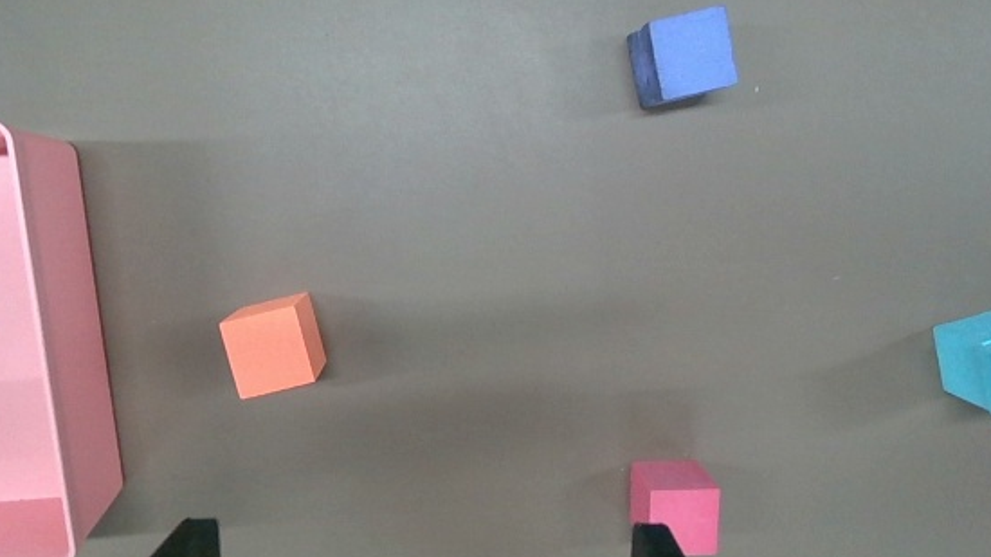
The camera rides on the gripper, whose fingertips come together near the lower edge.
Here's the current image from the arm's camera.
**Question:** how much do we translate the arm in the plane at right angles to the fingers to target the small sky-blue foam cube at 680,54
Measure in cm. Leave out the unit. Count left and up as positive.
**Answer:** (-16.3, +19.3)

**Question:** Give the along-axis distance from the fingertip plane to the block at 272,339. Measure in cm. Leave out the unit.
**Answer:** 36.4

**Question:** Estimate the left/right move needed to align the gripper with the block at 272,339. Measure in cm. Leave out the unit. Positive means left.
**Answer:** +14.1

